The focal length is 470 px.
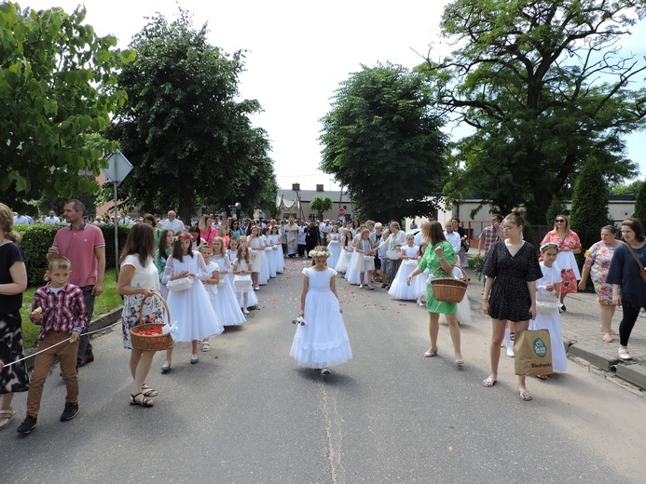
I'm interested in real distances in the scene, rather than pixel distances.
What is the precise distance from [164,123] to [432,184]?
572 inches

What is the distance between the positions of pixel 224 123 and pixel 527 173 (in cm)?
1349

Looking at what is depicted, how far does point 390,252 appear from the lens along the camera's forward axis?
44.5 feet

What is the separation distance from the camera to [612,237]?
7.69m

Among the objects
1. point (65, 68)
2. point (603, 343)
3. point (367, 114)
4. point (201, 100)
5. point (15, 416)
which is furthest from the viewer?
point (367, 114)

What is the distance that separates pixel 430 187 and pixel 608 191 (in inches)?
476

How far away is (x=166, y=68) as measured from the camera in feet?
63.5

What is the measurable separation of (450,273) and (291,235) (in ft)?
65.0

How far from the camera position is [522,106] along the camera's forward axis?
22.1 m

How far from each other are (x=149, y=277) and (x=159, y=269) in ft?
10.2

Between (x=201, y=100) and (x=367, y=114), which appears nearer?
(x=201, y=100)

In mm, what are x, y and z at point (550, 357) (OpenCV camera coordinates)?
(2571, 1312, 5352)

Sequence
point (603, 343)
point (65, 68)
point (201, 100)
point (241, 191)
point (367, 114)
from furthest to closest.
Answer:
point (241, 191) > point (367, 114) > point (201, 100) > point (603, 343) > point (65, 68)

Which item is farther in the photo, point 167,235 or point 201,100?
point 201,100

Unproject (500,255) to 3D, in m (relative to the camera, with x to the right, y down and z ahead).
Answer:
(2.04, 0.16, 5.44)

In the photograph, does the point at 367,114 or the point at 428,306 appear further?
the point at 367,114

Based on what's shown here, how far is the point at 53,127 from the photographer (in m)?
5.58

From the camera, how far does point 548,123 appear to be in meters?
19.6

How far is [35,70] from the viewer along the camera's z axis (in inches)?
221

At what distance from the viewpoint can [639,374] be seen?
18.9 feet

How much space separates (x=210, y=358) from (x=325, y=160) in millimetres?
22575

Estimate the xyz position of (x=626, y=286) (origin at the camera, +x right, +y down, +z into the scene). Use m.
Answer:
(4.14, 0.60, 6.45)

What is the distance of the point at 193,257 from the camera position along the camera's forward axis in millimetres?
6719
